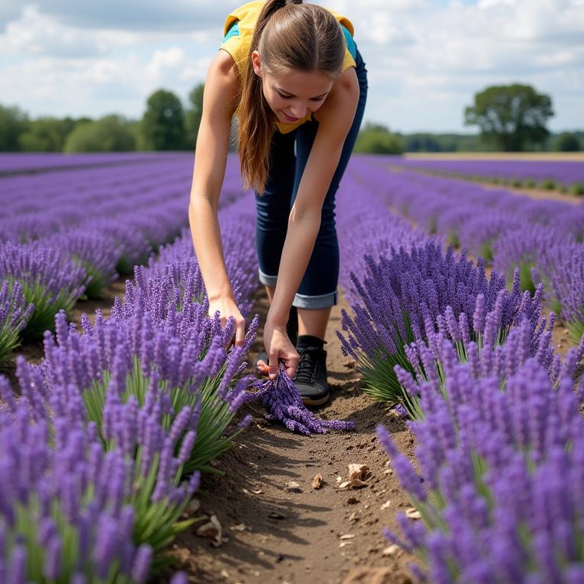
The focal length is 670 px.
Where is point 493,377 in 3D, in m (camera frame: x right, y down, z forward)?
(0.47, 0.20, 1.60)

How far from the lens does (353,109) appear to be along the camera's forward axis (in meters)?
2.54

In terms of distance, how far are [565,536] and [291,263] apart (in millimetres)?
1644

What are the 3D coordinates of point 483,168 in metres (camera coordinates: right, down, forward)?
(8.68, -5.64, 30.50)

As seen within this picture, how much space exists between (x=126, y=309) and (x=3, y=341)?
1186 millimetres

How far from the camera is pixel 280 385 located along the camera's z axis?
264cm

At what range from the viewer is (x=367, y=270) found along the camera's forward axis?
3161 mm

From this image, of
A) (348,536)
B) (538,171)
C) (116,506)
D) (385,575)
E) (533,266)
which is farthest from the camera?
(538,171)

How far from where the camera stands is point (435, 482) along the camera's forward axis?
4.41ft

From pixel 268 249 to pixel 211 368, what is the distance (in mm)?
1374

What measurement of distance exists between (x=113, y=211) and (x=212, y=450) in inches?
298

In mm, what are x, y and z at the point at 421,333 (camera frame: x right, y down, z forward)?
(532, 168, 2783)

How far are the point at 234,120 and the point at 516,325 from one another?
1.49 m

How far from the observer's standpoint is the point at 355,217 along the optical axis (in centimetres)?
773

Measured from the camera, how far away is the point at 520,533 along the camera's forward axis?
1105mm

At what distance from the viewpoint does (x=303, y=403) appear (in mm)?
2850

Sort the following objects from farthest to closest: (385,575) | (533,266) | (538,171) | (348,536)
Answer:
(538,171) → (533,266) → (348,536) → (385,575)

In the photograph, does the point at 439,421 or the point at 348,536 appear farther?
the point at 348,536

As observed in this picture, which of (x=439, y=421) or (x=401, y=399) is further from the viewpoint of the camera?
(x=401, y=399)

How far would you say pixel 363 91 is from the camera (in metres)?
2.95

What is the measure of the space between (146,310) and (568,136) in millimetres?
75437

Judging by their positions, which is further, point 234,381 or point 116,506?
point 234,381

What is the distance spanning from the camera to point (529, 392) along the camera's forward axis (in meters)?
1.38
